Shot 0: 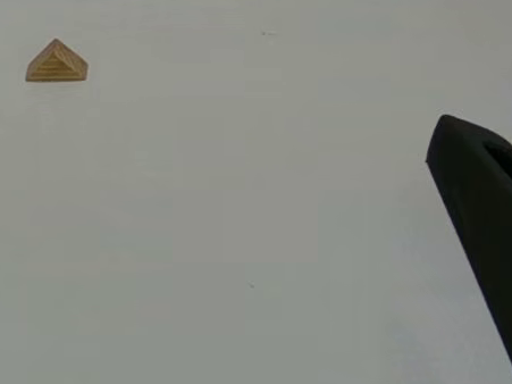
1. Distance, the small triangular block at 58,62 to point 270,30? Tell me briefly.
roughly 18.6 cm
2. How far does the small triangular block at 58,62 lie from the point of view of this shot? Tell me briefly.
Close to 54.8 cm.
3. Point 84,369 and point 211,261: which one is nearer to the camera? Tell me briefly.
Point 84,369, by the look of it.
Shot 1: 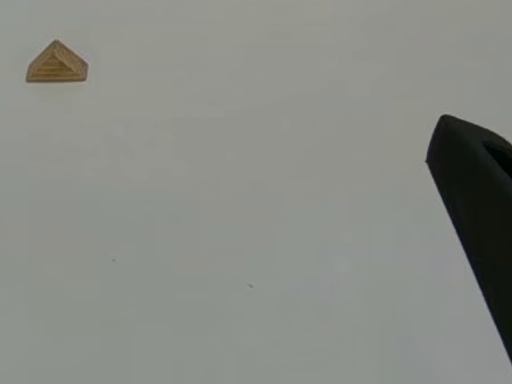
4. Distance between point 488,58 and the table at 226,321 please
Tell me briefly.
Around 34.6 cm.
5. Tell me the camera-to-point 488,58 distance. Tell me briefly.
Roughly 62.4 cm from the viewpoint.
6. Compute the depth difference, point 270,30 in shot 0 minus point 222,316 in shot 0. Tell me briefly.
By about 23.1 cm.
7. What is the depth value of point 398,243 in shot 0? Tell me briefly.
It's 45.8 cm away.
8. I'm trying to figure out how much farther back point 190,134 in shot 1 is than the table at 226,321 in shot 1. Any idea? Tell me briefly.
That's about 11.9 cm.
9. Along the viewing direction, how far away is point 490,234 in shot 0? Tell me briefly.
11.5 cm from the camera.
